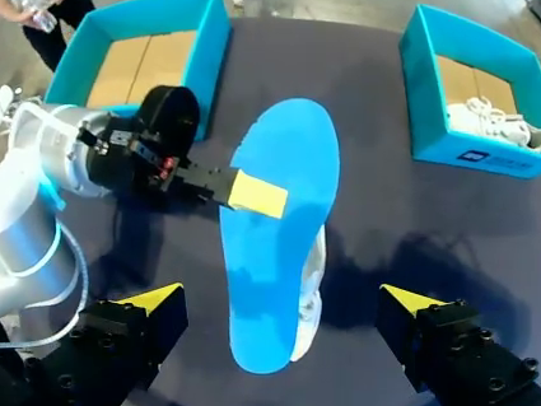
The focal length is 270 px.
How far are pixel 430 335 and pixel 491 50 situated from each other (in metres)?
0.705

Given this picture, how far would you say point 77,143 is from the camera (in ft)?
0.654

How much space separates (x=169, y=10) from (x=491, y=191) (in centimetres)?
82.6

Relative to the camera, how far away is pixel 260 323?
0.707ft

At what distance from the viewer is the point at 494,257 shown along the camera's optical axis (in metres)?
0.421

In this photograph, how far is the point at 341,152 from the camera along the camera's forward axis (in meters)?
0.477

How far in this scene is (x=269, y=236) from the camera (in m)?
0.208

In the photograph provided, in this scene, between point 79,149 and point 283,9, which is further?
point 283,9

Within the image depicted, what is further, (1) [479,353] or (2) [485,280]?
(2) [485,280]

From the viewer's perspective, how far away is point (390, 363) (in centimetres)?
41.5

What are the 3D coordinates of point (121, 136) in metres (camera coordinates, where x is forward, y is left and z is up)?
(0.196, 0.126, 0.054)

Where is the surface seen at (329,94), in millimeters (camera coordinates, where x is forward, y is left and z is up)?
(495, -116, 215)

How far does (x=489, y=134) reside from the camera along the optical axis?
371mm

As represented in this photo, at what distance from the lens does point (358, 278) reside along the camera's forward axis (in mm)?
445

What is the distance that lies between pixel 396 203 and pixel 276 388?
42.2 centimetres

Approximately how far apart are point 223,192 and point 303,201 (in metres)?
0.062

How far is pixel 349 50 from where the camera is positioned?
0.506m

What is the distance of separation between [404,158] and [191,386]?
625 mm

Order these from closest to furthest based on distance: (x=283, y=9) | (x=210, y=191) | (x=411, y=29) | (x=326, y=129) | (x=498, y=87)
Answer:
1. (x=210, y=191)
2. (x=326, y=129)
3. (x=411, y=29)
4. (x=498, y=87)
5. (x=283, y=9)

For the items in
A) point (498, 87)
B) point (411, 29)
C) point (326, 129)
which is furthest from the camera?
point (498, 87)

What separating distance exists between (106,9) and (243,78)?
0.407 metres

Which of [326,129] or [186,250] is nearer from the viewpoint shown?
[326,129]

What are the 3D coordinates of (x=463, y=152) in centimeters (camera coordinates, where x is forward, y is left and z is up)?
(37.7, -34.1, 8.7)
